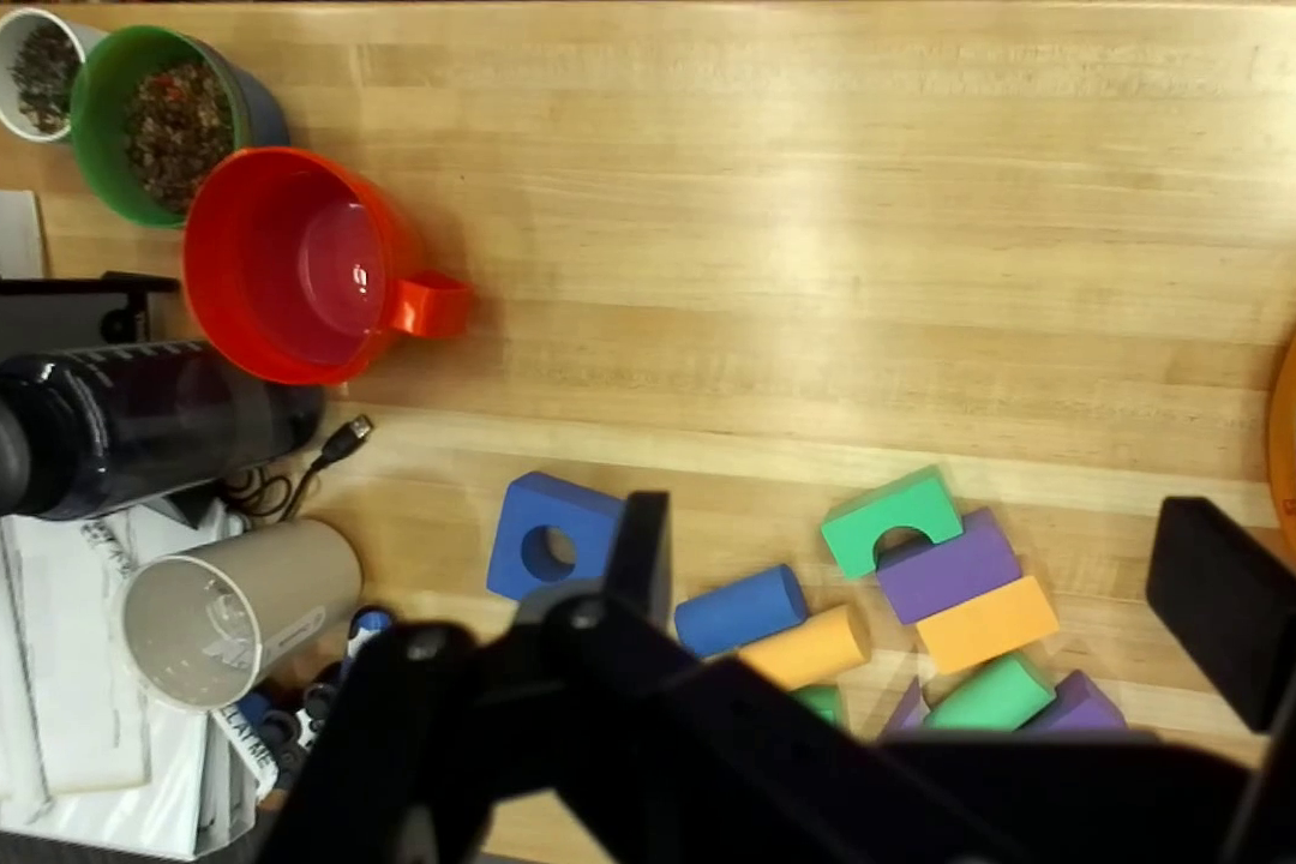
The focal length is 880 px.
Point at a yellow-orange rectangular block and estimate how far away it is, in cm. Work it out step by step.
Position in the image: (988, 625)
Edges: (928, 653), (1049, 600)
Span in the image = √((1049 - 928)² + (653 - 600)²) = 132 px
Actual span ≈ 7.6 cm
Distance from the camera = focal length · actual span / span in the image = 880 · 7.6 / 132 = 50.7 cm
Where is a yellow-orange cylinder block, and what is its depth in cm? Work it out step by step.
Position in the image: (813, 649)
Edges: (795, 628), (820, 683)
Span in the image = √((820 - 795)² + (683 - 628)²) = 60 px
Actual span ≈ 3.6 cm
Distance from the camera = focal length · actual span / span in the image = 880 · 3.6 / 60 = 52.8 cm
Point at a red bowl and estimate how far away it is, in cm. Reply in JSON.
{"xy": [286, 264], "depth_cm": 58.2}
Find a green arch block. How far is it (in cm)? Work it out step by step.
Position in the image: (892, 519)
Edges: (829, 549), (951, 497)
Span in the image = √((951 - 829)² + (549 - 497)²) = 133 px
Actual span ≈ 7.8 cm
Distance from the camera = focal length · actual span / span in the image = 880 · 7.8 / 133 = 51.6 cm
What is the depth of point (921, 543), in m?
0.533
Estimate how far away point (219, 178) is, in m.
0.513
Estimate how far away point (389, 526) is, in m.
0.626
